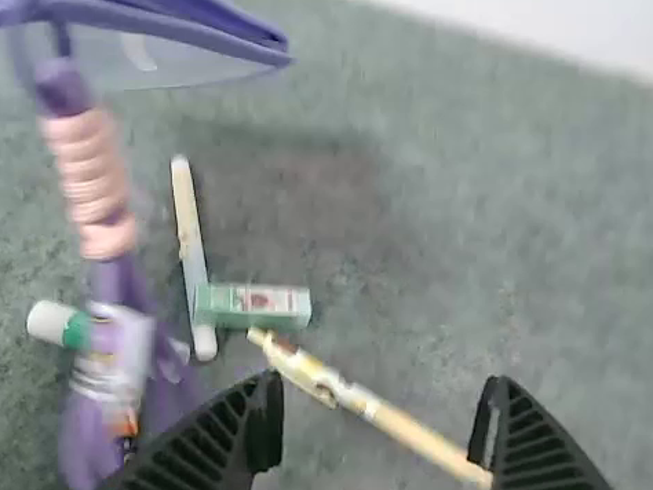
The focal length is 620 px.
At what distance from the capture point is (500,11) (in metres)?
0.493

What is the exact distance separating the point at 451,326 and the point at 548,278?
0.224ft

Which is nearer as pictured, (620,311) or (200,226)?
(620,311)

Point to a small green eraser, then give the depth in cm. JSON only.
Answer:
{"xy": [251, 306], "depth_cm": 31.5}

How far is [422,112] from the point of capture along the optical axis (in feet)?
1.458

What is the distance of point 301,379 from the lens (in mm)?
307

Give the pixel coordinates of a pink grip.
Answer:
[94, 182]

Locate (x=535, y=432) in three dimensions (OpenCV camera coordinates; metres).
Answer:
(0.036, 0.033, 0.106)

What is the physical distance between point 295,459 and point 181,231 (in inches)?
5.85

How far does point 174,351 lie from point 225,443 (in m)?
0.207

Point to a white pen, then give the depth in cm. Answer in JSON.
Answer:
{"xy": [192, 258], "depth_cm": 34.7}

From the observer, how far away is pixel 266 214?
38.1 cm

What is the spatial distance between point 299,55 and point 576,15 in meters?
0.208

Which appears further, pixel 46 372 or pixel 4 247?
pixel 4 247

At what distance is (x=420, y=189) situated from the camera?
1.301 ft

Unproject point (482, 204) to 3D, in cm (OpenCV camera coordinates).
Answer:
(9.8, -2.5, 38.8)

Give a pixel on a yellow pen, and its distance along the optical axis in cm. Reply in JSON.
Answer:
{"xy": [357, 403], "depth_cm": 29.8}

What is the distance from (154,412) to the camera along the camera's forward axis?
0.980 feet

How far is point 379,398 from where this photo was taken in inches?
11.99

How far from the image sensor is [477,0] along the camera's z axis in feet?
1.625

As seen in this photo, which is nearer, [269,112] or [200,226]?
[200,226]
